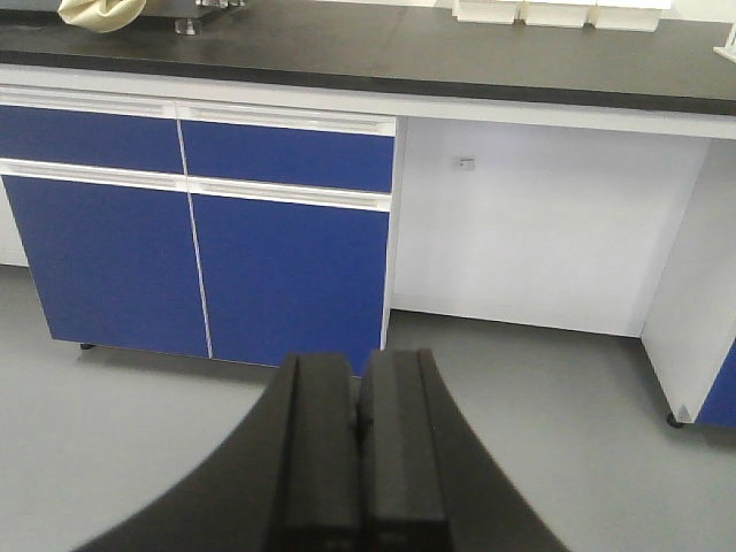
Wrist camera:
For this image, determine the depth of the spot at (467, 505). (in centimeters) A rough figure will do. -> 7 centimeters
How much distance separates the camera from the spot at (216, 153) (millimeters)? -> 1052 millimeters
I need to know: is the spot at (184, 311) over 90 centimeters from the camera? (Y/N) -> Y
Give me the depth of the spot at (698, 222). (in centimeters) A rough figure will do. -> 122 centimeters
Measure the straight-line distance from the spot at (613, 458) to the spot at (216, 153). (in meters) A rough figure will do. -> 0.99 meters
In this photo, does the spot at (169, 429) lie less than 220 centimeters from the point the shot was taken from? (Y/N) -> Y
